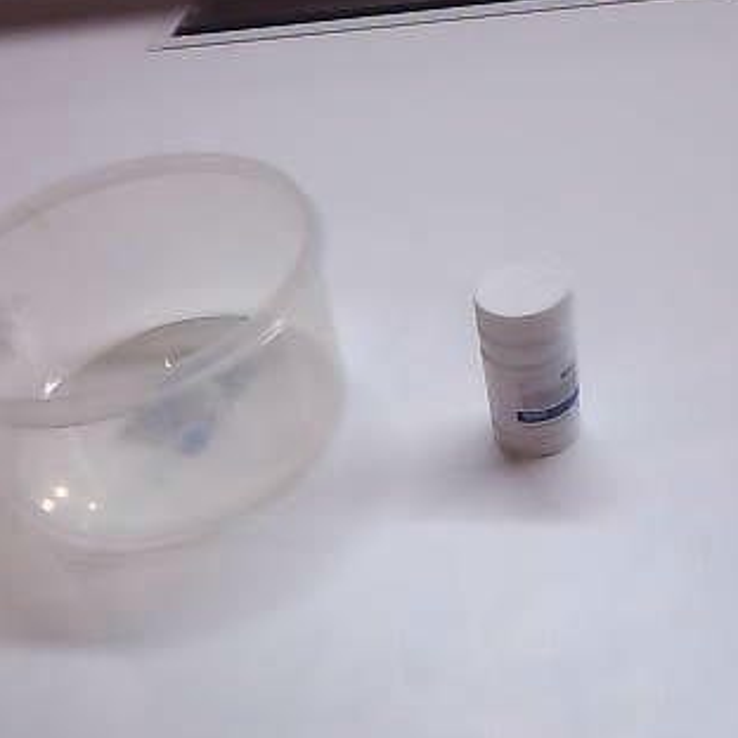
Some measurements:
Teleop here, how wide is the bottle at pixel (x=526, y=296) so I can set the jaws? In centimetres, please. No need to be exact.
About 3 centimetres, judging by the image.
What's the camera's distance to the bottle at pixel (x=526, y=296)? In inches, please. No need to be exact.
Looks like 14 inches.
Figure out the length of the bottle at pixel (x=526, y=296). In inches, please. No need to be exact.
About 3 inches, I think.
